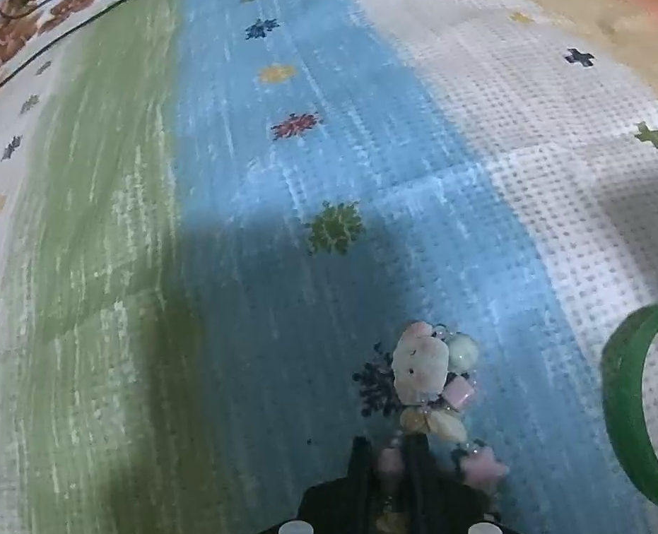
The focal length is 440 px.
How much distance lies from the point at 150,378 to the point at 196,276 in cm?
4.0

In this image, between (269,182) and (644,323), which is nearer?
(644,323)

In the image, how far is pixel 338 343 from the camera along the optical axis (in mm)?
129

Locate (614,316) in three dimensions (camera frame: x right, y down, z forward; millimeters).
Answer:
(88, 12, 114)

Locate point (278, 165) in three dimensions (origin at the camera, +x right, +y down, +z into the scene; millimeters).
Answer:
(-21, -41, 171)

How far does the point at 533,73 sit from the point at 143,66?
0.231 m

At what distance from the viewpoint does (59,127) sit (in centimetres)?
23.5

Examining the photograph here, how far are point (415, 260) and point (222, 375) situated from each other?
7.1cm

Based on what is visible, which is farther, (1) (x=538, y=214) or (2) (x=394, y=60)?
(2) (x=394, y=60)

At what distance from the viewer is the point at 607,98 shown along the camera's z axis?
0.163m

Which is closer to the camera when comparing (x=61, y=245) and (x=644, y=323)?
(x=644, y=323)

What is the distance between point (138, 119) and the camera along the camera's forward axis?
8.44 inches

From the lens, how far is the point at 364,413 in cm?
11.7

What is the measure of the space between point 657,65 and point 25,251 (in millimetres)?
352

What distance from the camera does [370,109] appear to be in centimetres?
17.9

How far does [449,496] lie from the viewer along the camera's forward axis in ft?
0.260

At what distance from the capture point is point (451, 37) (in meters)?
0.202
